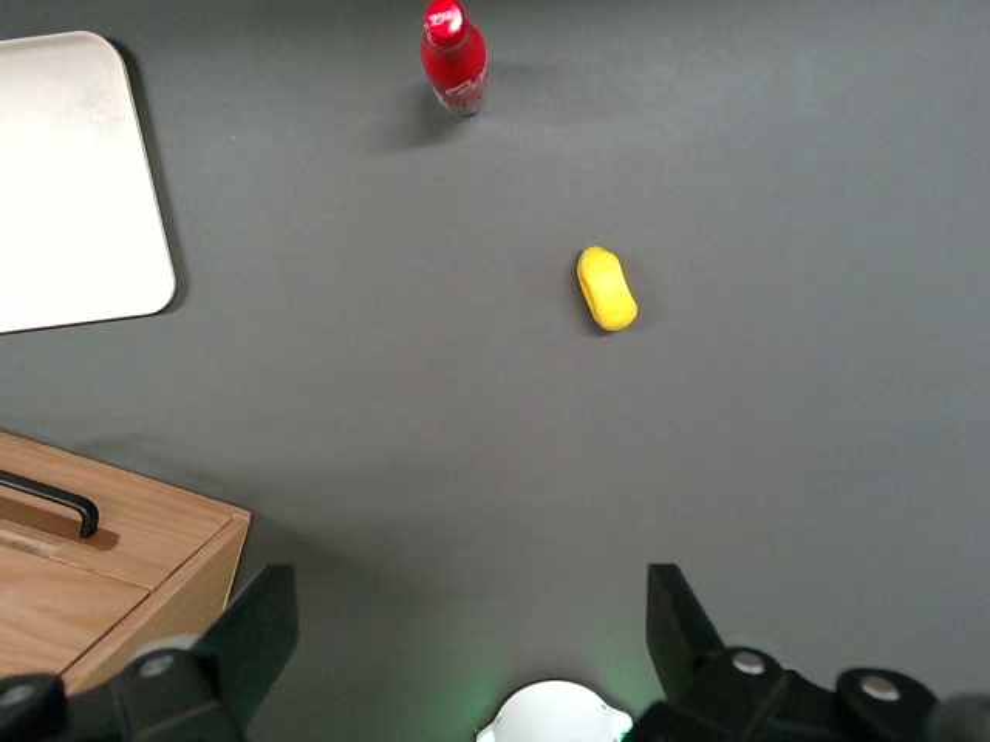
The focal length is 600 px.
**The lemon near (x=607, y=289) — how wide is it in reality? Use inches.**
About 1.7 in, judging by the image.

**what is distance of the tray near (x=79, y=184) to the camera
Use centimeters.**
57.6 cm.

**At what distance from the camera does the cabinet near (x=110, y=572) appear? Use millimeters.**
Its depth is about 500 mm.

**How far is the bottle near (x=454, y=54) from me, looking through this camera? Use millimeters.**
That's 432 mm.

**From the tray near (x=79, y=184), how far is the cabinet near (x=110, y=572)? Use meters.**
0.371 m

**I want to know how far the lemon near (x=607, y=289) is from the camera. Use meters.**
About 0.558 m.

